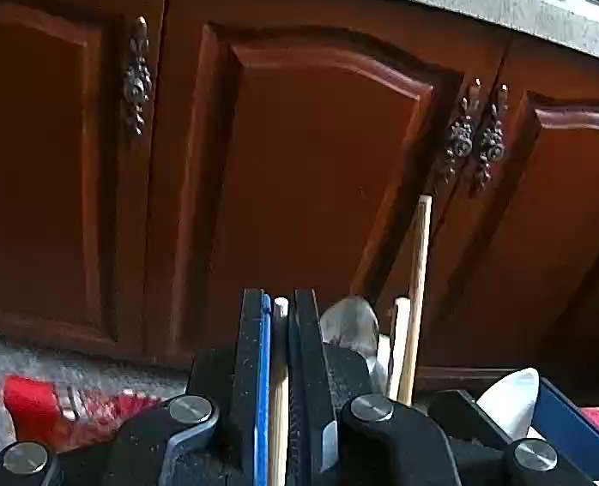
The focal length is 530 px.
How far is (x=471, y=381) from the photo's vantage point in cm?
99.5

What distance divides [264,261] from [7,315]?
19.02 inches

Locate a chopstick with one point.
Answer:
(277, 481)

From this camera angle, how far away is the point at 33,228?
71.4 cm

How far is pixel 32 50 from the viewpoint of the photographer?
0.545m

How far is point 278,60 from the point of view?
22.69 inches

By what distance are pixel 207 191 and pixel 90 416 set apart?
423 millimetres

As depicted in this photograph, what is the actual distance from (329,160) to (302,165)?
0.034 m

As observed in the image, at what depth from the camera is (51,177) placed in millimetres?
660

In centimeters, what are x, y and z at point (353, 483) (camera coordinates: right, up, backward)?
(0.8, -3.6, -7.4)

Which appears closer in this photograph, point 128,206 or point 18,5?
point 18,5

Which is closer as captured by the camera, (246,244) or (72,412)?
(72,412)

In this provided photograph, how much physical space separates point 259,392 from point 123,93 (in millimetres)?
574

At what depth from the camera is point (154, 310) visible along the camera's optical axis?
0.827 metres

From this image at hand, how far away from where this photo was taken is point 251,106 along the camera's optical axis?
613mm

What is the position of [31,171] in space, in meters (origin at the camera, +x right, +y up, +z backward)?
(-0.366, 0.092, -0.652)

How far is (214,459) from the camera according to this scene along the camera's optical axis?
3.04 inches

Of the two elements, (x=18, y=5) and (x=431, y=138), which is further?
(x=431, y=138)
